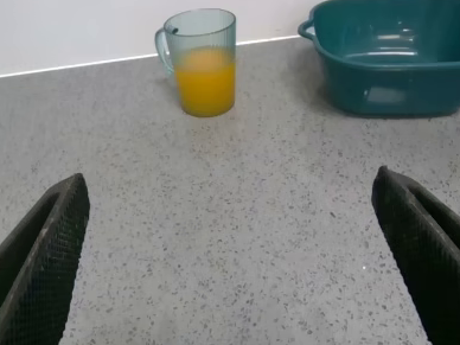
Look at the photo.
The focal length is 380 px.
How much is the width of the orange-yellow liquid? Roughly 7.0 cm.
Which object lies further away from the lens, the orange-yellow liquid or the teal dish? I think the teal dish.
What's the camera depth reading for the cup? It's 47.6 cm away.
